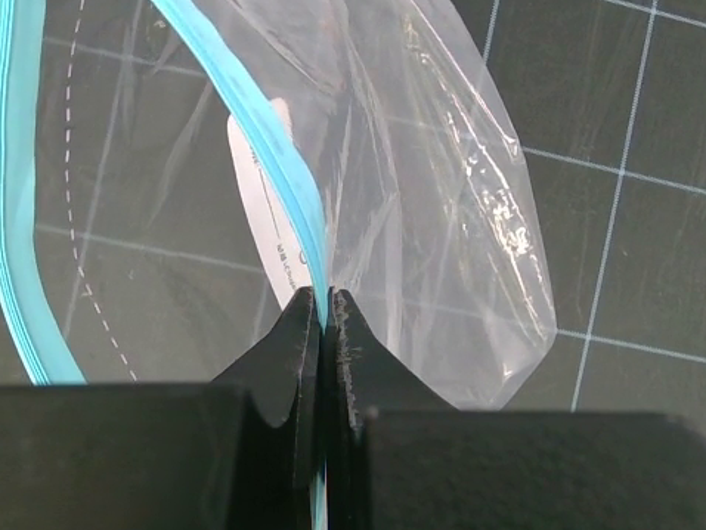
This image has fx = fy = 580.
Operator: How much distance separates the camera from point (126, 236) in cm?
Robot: Roughly 33.7 cm.
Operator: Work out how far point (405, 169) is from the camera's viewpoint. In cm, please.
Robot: Roughly 34.4 cm.
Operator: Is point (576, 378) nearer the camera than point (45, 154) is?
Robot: No.
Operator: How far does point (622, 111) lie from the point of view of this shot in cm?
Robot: Roughly 37.4 cm.
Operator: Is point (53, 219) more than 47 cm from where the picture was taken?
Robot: No.
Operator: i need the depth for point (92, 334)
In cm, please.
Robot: Roughly 33.7 cm.
